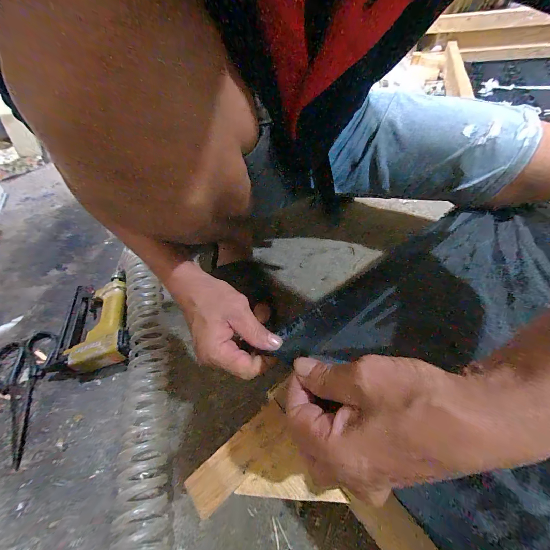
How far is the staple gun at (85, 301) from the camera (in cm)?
46.1
